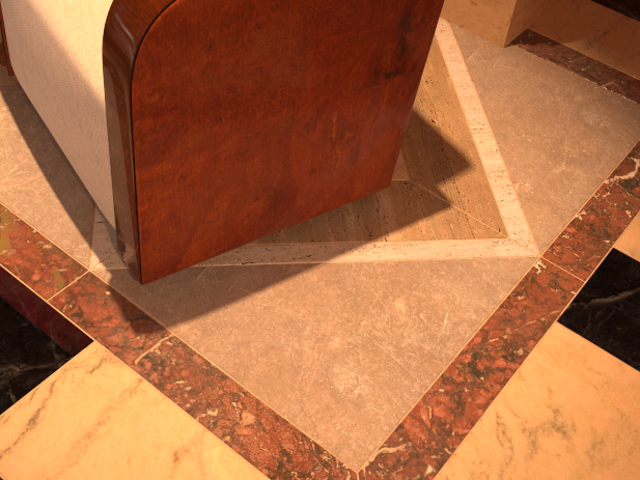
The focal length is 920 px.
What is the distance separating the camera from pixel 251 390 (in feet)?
4.83

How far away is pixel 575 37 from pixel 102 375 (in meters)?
1.44

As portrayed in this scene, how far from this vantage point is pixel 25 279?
158cm

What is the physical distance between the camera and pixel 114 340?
4.97 feet

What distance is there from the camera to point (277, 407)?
145cm

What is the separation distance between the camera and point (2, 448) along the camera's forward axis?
1369 mm

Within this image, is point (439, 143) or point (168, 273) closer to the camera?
point (168, 273)

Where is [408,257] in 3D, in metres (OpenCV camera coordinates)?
(0.16, 0.03, 1.69)

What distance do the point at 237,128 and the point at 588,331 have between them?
712 millimetres

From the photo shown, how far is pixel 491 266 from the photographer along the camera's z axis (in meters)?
1.70

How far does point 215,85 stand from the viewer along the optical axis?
1320mm

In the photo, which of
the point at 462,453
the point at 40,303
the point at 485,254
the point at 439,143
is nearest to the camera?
the point at 462,453

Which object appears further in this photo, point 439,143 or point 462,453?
point 439,143

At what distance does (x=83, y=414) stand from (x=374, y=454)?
17.5 inches

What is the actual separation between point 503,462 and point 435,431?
4.4 inches

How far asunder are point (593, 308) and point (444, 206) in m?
0.34

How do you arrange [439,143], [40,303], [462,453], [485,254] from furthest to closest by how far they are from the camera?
1. [439,143]
2. [485,254]
3. [40,303]
4. [462,453]

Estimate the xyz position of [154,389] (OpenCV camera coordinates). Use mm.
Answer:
(-258, 231, 1458)

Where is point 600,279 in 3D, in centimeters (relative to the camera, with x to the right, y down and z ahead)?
(52, 7, 170)

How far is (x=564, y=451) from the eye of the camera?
4.75 ft

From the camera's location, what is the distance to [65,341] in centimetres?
150

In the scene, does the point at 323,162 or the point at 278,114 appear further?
the point at 323,162

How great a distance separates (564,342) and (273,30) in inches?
29.1
